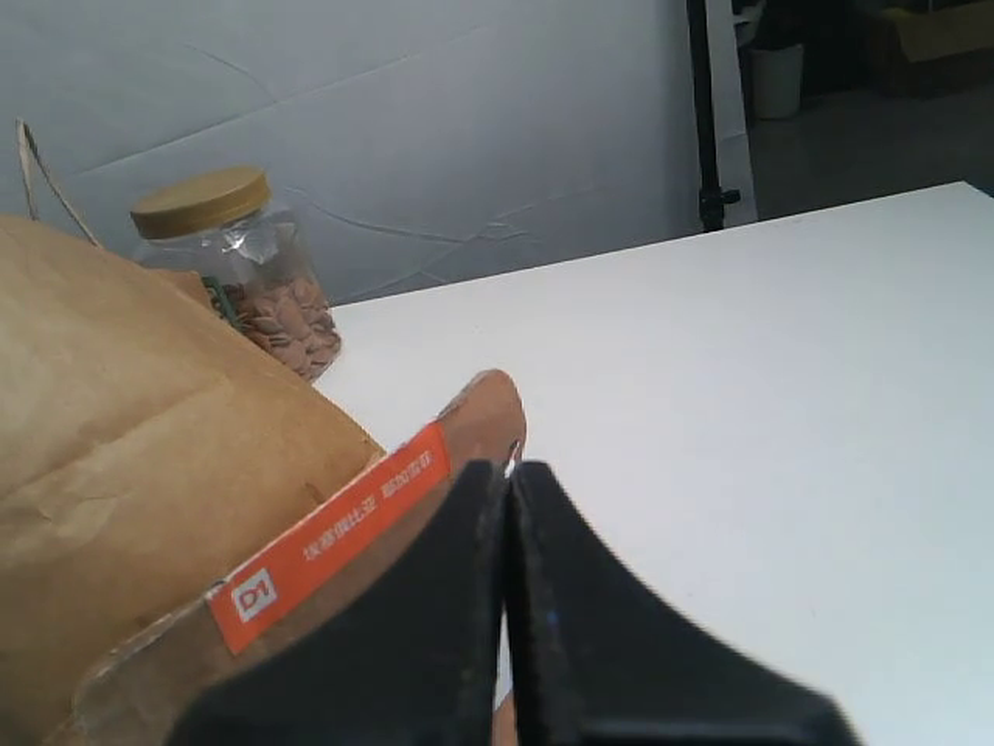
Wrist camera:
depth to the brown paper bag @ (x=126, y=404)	29 cm
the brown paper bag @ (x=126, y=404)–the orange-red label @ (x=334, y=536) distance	15 cm
